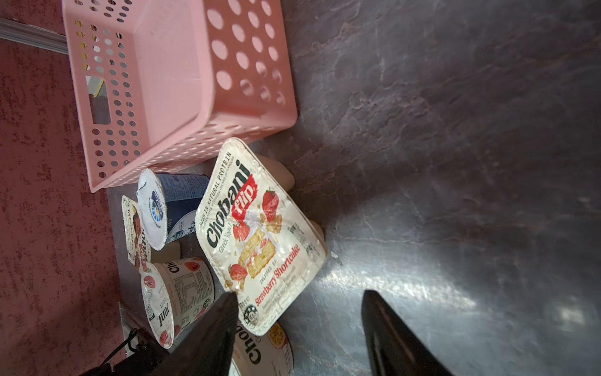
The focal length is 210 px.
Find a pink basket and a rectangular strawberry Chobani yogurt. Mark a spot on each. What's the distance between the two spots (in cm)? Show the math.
Pink basket: at (191, 64), depth ≈ 25.1 cm
Rectangular strawberry Chobani yogurt: at (259, 240), depth ≈ 14.4 cm
Gap in the image plane ≈ 19.6 cm
Depth gap = 25.1 − 14.4 = 10.7 cm
Straight-line distance = √(gap in the image plane² + depth gap²) = √(19.6² + 10.7²) = 22.3 cm
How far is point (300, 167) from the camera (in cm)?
16.9
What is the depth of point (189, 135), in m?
0.118
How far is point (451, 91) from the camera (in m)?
0.106
